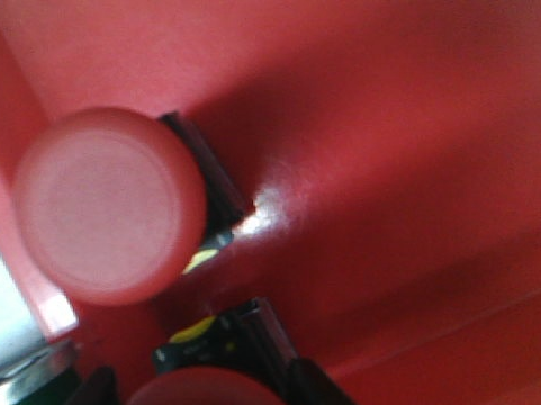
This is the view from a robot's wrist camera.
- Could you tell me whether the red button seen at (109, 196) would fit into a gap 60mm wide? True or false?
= True.
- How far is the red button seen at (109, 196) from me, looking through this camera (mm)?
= 106
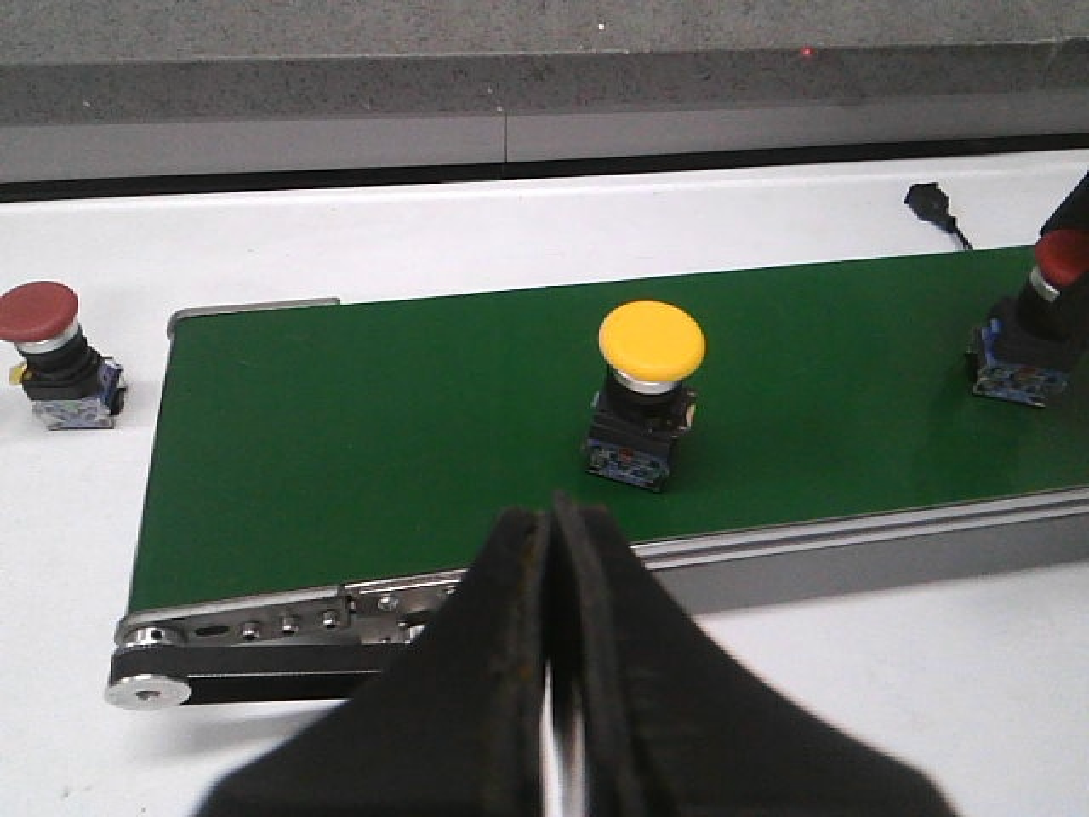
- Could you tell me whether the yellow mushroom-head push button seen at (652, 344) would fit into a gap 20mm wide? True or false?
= False.
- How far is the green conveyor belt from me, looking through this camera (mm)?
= 353
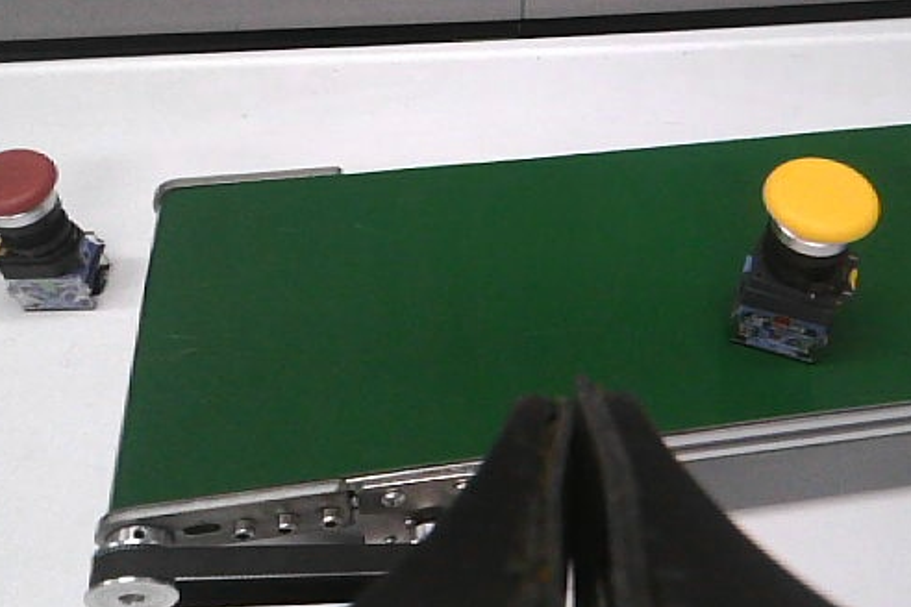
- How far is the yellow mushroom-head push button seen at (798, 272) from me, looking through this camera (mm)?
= 317
